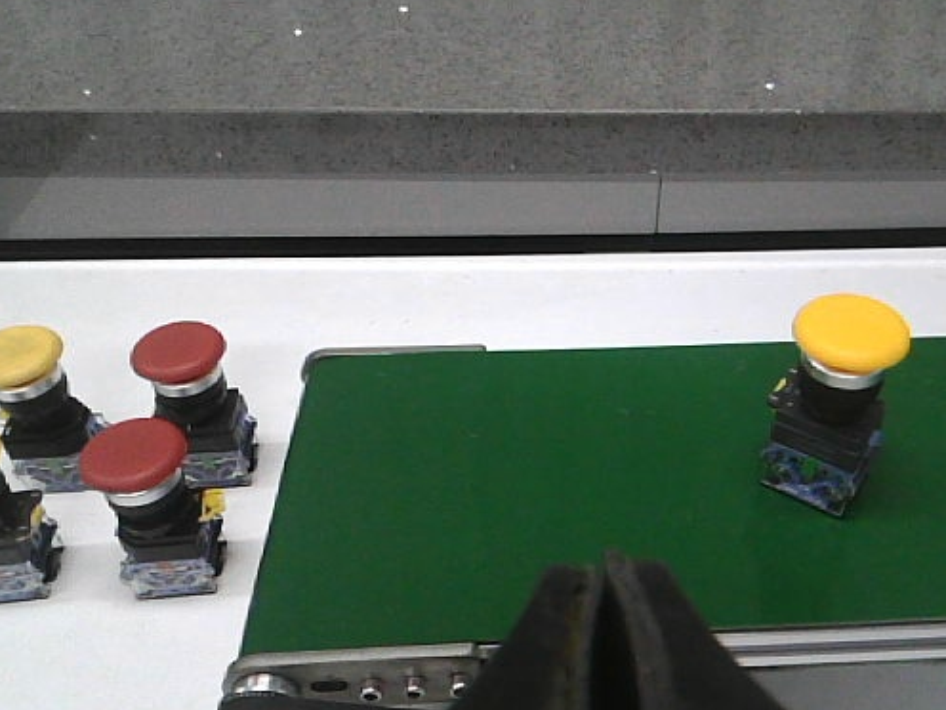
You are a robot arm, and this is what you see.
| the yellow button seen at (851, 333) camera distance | 31.4 centimeters. |
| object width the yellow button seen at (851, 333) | 3.7 centimeters. |
